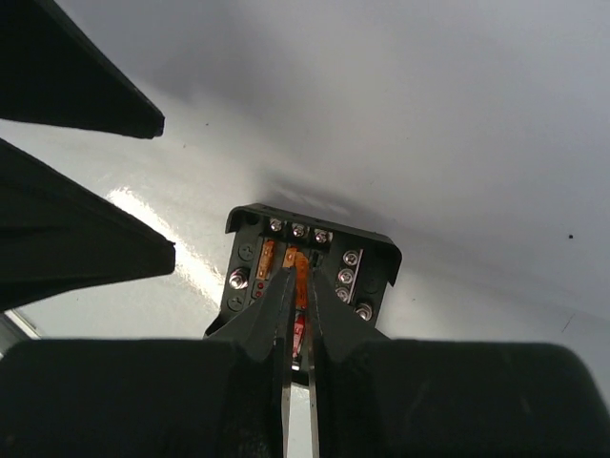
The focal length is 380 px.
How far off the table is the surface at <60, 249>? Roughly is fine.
~12 centimeters.
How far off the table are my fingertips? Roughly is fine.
~7 centimeters.
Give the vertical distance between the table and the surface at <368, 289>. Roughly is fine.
~2 centimeters.
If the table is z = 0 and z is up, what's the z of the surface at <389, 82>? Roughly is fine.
~0 centimeters.
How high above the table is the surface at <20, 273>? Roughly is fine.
~13 centimeters.
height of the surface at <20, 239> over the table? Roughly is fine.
~13 centimeters.
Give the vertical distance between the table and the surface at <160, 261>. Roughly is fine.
~10 centimeters.
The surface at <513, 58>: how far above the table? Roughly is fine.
~0 centimeters.
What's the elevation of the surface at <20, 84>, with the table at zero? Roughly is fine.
~7 centimeters.
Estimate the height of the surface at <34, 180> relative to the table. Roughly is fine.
~13 centimeters.
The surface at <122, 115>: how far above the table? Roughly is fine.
~5 centimeters.
